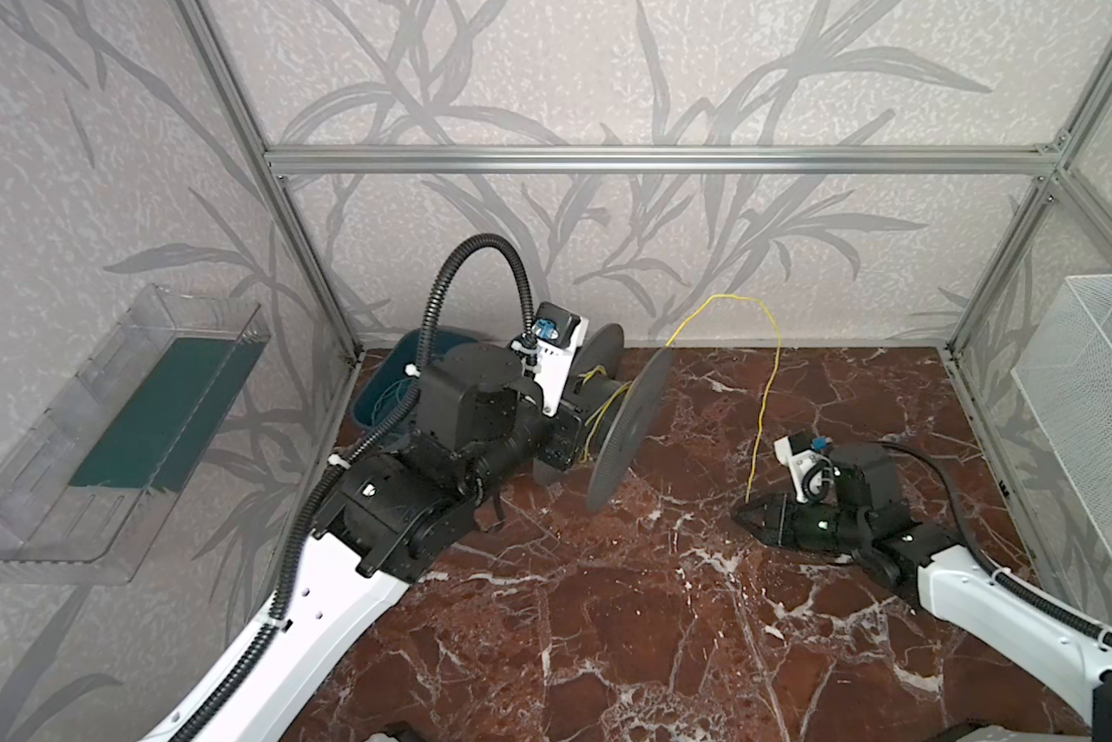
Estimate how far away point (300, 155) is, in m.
0.954
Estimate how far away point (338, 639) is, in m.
0.425
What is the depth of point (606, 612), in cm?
90.9
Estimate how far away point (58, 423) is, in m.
0.640
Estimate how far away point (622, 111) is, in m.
0.935
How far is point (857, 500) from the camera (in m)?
0.685
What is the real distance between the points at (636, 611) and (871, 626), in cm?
33.0
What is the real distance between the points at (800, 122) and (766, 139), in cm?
5.4
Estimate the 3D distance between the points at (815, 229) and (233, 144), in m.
0.909
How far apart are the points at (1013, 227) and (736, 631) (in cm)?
80.5
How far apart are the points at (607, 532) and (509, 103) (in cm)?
65.0
